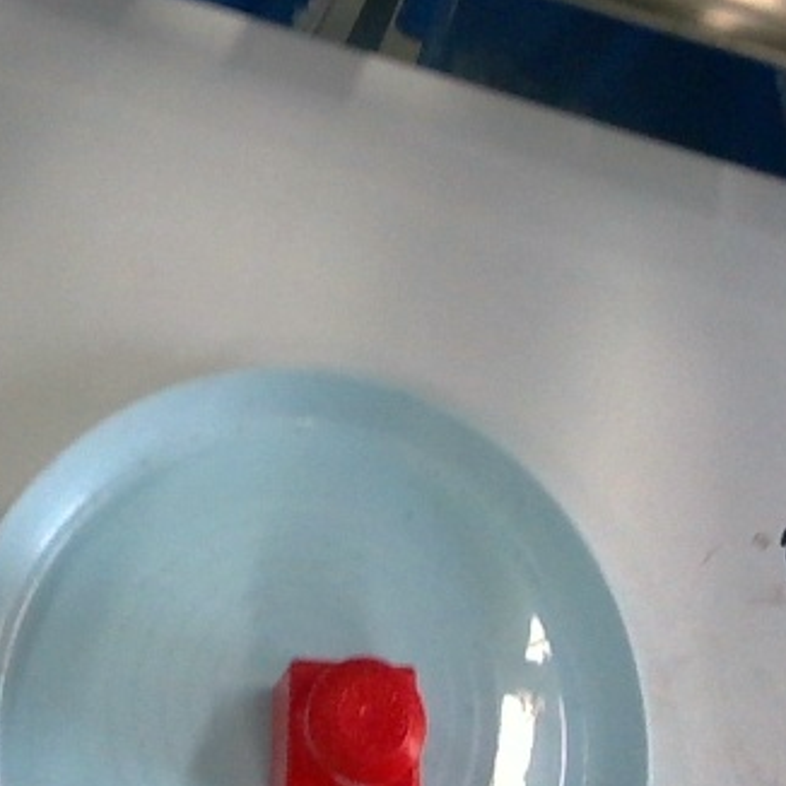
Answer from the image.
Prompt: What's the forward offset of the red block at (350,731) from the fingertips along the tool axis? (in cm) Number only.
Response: 5.1

